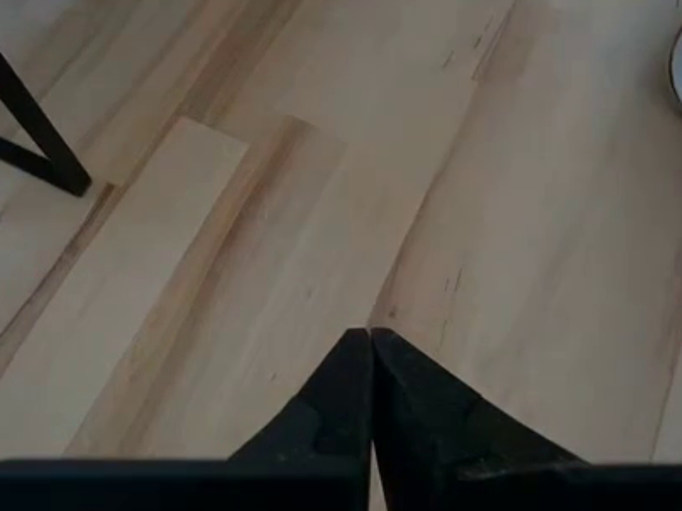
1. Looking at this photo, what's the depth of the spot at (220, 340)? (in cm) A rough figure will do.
About 25 cm.
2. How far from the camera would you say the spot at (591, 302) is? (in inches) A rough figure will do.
The spot at (591, 302) sits about 11 in away.
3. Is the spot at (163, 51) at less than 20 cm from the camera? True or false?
False
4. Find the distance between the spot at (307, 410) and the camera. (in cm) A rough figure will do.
Its depth is about 7 cm.
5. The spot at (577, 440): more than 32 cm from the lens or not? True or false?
False
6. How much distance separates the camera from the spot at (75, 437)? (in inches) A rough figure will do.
Maybe 9 in.
